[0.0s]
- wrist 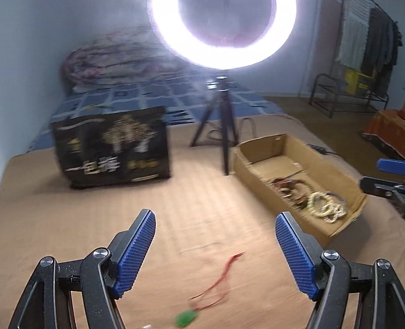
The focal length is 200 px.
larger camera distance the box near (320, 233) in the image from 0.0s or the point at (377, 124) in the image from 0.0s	The point at (377, 124) in the image from 0.0s
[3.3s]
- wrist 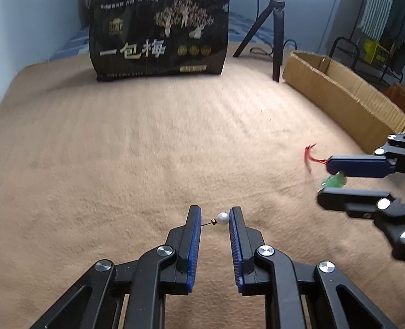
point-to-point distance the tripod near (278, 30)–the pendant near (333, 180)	34.3 cm
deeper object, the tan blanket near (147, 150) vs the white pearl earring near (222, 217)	The tan blanket
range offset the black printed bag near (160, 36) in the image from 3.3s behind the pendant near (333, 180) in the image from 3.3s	14.9 cm
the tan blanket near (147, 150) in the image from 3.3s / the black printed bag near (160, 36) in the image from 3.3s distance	20.9 cm
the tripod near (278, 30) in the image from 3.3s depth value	31.9 cm
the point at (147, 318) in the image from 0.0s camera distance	19.7 cm
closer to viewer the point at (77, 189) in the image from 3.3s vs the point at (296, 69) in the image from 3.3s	The point at (77, 189) in the image from 3.3s
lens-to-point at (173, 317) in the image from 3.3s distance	11.2 cm
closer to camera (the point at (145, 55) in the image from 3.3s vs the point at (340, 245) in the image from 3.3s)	The point at (340, 245) in the image from 3.3s
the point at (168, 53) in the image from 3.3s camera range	29.8 cm
